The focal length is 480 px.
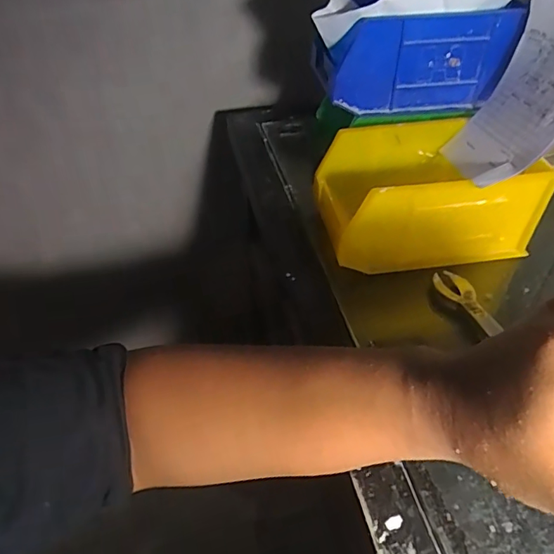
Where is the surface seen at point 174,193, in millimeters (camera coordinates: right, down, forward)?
(-167, -136, 766)

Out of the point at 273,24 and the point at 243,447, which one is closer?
the point at 243,447

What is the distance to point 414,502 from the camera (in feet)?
0.967

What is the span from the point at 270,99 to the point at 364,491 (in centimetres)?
54.7

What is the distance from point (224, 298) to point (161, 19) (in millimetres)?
473

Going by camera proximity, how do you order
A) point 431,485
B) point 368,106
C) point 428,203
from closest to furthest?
point 431,485
point 428,203
point 368,106

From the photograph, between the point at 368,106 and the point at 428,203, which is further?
the point at 368,106

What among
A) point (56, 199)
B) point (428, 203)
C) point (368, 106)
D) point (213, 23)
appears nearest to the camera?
point (428, 203)

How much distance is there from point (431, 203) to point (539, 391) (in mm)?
206

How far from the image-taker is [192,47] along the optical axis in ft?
2.008

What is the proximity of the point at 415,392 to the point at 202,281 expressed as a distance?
634 mm

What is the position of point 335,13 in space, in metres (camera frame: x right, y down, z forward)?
(0.047, -0.212, 0.373)

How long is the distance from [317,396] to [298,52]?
0.510 metres

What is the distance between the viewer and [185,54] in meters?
0.622

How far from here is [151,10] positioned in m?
0.532

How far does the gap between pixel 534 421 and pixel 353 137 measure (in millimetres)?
282

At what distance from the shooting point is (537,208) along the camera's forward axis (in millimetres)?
394

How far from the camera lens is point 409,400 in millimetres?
253

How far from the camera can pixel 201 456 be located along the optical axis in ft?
1.051

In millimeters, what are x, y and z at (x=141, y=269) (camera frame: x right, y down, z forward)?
(-238, -15, 833)

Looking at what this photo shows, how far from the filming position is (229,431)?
0.301 meters

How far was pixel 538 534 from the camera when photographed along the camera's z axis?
11.12 inches

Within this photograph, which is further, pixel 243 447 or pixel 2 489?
pixel 243 447
